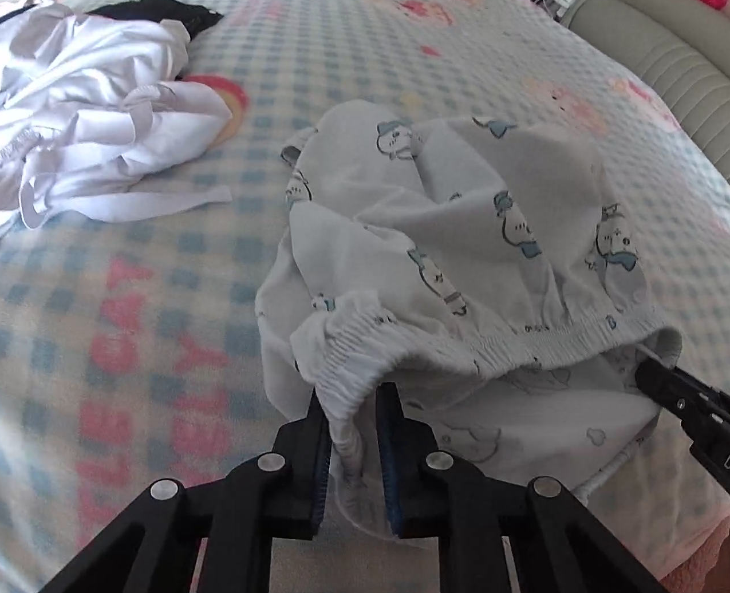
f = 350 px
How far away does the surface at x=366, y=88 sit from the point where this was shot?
11.8 in.
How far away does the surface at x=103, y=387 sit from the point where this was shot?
4.4 in.
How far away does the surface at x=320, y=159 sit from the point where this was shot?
7.4 in.
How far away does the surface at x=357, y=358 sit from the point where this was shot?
3.8 in.
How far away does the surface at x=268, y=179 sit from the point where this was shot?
8.2 in.
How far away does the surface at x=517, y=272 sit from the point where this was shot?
5.9 in.
